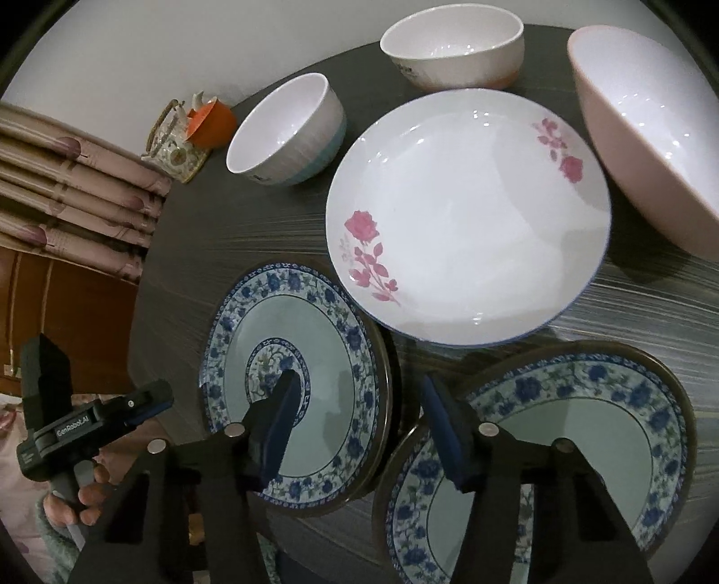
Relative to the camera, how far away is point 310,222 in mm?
221

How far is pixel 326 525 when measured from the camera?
0.16m

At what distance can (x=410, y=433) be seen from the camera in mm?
126

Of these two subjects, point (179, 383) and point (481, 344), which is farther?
point (179, 383)

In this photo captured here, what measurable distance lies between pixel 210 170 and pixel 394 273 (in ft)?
1.30

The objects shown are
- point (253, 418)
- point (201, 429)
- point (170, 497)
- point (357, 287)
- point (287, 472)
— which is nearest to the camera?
point (170, 497)

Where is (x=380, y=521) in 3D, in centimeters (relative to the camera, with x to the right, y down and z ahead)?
(1.2, 12.1, 12.1)

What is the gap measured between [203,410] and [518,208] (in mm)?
290

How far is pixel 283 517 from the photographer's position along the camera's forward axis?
0.18 metres

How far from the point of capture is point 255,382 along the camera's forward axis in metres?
0.20

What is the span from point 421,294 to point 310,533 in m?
0.20

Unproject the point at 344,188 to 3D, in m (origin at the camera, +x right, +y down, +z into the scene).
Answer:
(-0.010, -0.077, 0.172)

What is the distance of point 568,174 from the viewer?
107mm

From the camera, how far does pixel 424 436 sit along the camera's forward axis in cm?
12.4

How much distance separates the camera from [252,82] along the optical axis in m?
0.35

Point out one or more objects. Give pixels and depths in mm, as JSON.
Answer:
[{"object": "rose plate", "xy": [468, 216], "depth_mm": 146}]

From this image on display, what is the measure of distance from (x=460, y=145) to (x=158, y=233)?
0.58 meters

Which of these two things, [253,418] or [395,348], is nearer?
[253,418]
